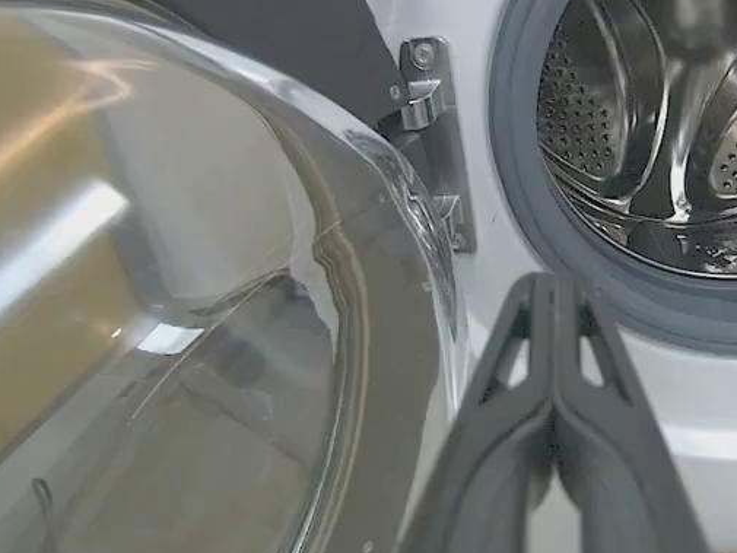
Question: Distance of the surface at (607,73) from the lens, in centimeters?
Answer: around 74.3 cm

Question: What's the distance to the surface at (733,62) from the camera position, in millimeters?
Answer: around 685 mm

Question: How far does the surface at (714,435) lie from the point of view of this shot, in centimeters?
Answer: around 48.8 cm

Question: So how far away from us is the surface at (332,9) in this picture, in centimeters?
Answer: around 33.2 cm

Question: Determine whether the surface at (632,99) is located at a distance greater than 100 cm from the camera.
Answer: no

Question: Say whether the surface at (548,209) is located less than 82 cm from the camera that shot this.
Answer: yes

